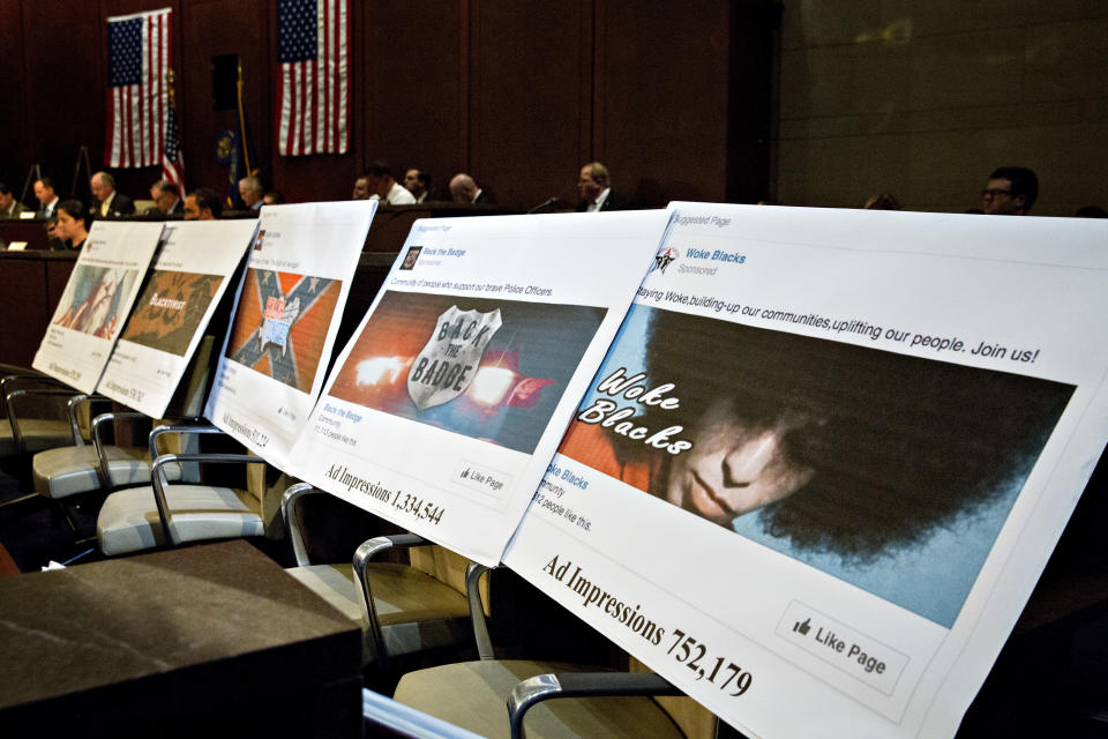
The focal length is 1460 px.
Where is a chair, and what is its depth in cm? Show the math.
Position in the image: (386, 589)
Edges: (282, 513), (466, 640)
Span in the image = √((466 - 282)² + (640 - 513)²) = 224 px
Real span ≈ 56.5 cm
Depth = focal length × real span / span in the image = 1460 × 56.5 / 224 = 368.3 cm
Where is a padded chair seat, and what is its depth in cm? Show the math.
Position in the image: (395, 604)
Edges: (289, 569), (471, 629)
Span in the image = √((471 - 289)² + (629 - 569)²) = 192 px
Real span ≈ 48.5 cm
Depth = focal length × real span / span in the image = 1460 × 48.5 / 192 = 368.8 cm
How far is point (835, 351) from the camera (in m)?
2.59
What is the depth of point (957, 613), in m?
2.31
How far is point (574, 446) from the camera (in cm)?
294.5
